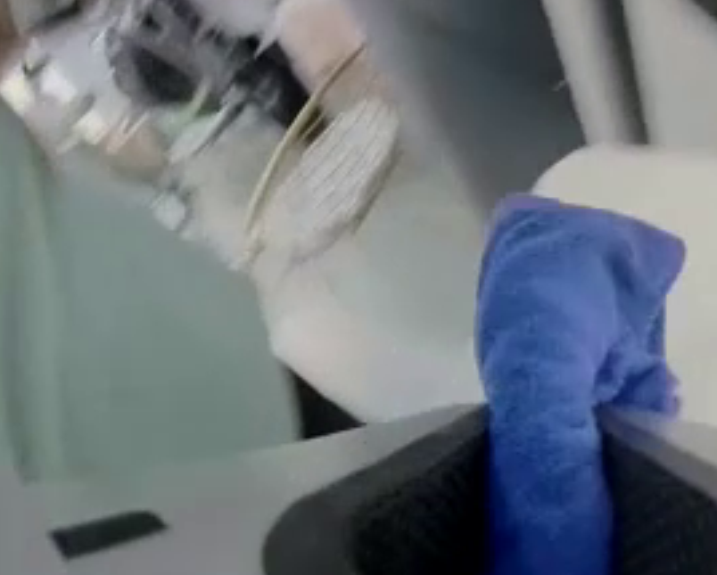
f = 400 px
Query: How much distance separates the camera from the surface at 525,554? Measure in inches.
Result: About 3.4 in from the camera.
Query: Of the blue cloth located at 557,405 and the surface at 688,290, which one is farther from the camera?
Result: The surface at 688,290 is more distant.
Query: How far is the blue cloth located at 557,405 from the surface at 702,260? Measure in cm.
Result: 14.4 cm
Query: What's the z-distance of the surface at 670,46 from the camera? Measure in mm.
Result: Somewhere near 215 mm.
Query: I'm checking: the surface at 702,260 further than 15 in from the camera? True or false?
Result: false
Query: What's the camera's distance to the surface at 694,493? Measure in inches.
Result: Maybe 2.1 in.
